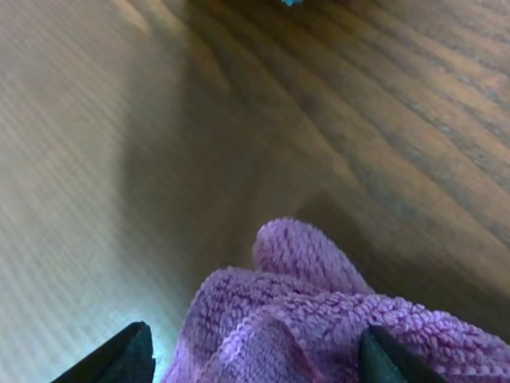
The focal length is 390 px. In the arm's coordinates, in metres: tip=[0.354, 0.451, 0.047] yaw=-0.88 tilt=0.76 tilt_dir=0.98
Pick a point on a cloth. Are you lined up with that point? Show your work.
Cloth: at (261, 375)
Spot straight below the gripper: (260, 354)
Error right in the image ≈ 0.000 m
Error up in the image ≈ -0.005 m
Image right, in the arm's axes = (cos(yaw), sin(yaw)) = (cos(-0.88), sin(-0.88)) = (0.637, -0.771)
Image up, in the arm's axes = (-sin(yaw), cos(yaw)) = (0.771, 0.637)
Move = error right * image right + error up * image up = 0.000 * (0.637, -0.771) + (-0.005) * (0.771, 0.637) = (-0.004, -0.003) m
Goal = tip + move = (0.354, 0.451) + (-0.004, -0.003) = (0.350, 0.448) m
Length of the move = sqrt((-0.004)^2 + (-0.003)^2) = 0.005 m
Lined up (within 0.02 m)? 0.005 < 0.02, so yes
